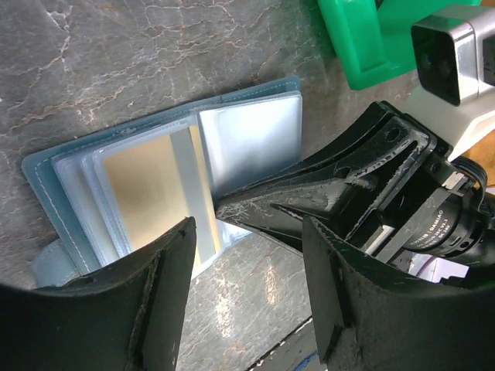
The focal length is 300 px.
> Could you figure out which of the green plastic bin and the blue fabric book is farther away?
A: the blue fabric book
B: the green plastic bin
B: the green plastic bin
